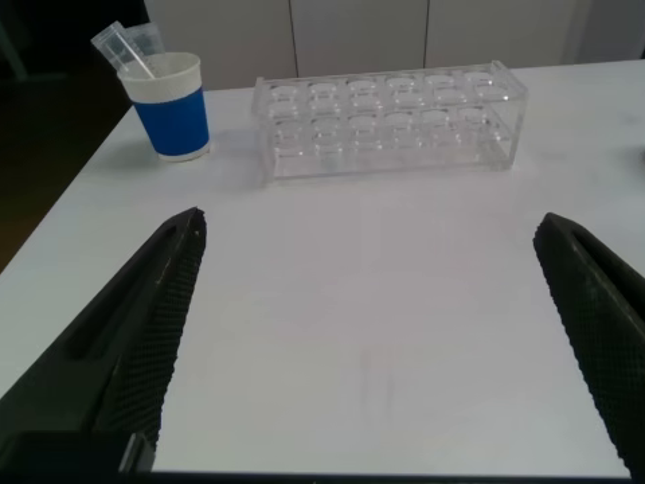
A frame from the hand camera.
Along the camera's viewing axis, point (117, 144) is 505mm out.
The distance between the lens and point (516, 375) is 245mm.
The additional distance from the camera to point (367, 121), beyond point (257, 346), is 112mm.
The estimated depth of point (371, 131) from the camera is 393mm.
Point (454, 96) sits 386mm from the camera.
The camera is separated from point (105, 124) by 2340mm.
